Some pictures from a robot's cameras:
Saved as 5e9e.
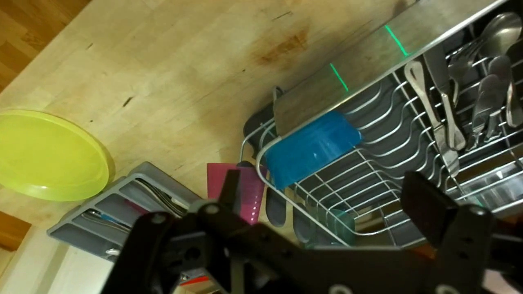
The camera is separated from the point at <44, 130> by 43.1 centimeters.
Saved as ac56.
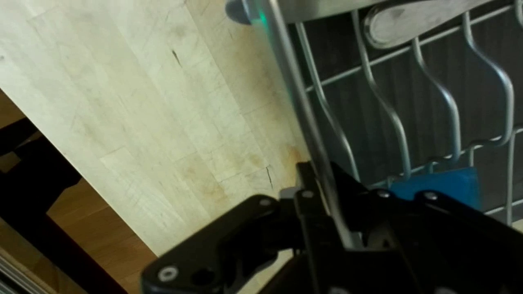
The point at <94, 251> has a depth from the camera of 124.7 centimeters.
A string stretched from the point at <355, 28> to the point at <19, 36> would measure 20.7 centimeters.
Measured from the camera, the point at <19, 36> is 18.7 centimeters away.
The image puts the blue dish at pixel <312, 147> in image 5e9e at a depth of 30.2 centimeters.
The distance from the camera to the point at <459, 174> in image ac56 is 17.3 centimeters.
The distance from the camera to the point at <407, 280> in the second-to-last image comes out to 8.3 centimeters.
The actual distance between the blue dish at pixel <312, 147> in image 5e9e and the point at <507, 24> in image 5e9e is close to 22.7 centimeters.
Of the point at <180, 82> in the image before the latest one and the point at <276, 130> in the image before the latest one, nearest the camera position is the point at <276, 130> in the image before the latest one.
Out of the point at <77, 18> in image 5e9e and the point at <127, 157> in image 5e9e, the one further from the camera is the point at <127, 157> in image 5e9e.
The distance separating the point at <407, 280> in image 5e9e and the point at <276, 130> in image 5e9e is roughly 24.7 centimeters.
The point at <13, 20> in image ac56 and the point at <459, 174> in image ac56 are 28.1 centimeters apart.
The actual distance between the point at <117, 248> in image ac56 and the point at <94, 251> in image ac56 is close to 9.4 centimeters.
